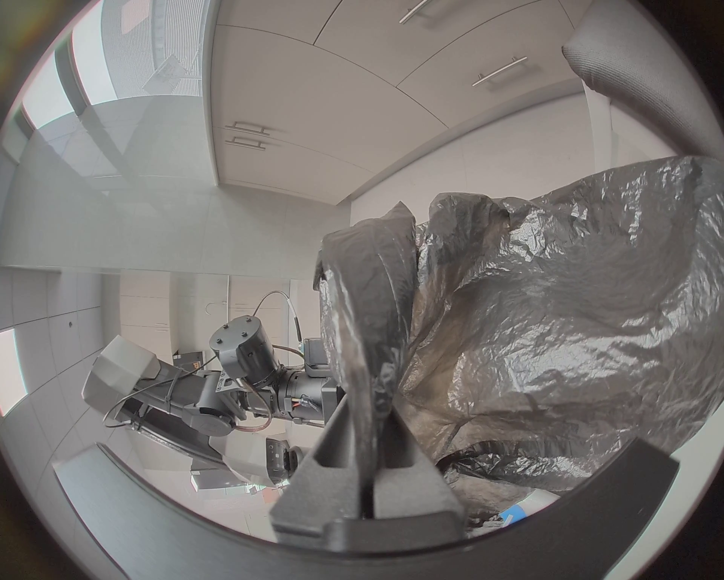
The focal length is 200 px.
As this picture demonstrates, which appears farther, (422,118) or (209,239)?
(209,239)

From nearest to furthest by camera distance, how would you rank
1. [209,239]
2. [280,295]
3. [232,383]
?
[232,383] → [209,239] → [280,295]

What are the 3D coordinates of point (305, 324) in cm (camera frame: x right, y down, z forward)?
(-51.4, 30.6, 172.7)

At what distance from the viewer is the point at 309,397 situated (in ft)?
0.605

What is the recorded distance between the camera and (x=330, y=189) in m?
0.919

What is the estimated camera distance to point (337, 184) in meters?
0.865

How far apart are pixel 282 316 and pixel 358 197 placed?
5.922ft

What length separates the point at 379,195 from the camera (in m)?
0.937

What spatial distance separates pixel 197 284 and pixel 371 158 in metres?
2.503

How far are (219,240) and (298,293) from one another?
3.974ft

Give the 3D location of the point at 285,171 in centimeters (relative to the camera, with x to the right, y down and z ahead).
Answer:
(-33.5, -51.8, 74.3)

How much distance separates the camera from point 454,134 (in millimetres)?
535

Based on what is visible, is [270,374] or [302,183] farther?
[302,183]

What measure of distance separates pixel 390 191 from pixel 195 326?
263.9 cm

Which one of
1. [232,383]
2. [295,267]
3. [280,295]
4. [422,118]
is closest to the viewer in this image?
[232,383]

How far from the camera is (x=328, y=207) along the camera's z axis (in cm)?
107.9

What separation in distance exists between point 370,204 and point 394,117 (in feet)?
1.829

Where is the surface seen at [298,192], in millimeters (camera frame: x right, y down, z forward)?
(-334, -516, 934)

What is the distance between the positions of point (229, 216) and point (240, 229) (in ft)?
0.269

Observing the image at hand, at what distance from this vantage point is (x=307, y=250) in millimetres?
1027

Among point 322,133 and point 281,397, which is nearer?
point 281,397

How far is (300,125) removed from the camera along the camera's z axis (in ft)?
1.576

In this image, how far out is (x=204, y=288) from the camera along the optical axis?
6.656 feet
